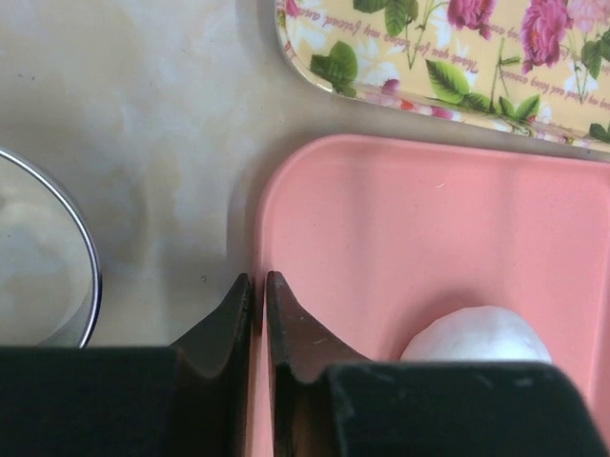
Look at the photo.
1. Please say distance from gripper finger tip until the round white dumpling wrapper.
3.8 inches
